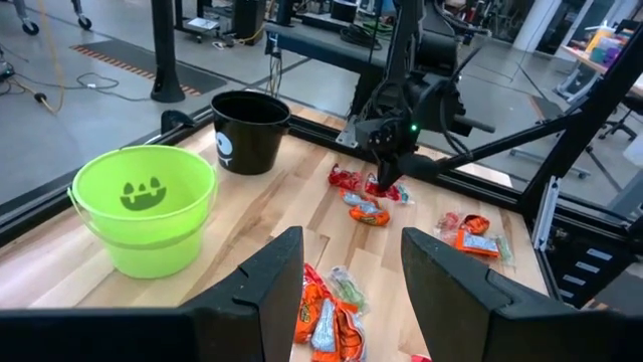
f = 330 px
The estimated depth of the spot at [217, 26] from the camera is 161.6 inches.
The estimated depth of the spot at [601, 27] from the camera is 102.6 inches.
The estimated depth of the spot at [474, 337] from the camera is 2.5 inches.
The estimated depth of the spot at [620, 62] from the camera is 20.9 inches.
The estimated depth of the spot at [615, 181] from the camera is 124.2 inches.
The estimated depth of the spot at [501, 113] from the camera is 148.0 inches.
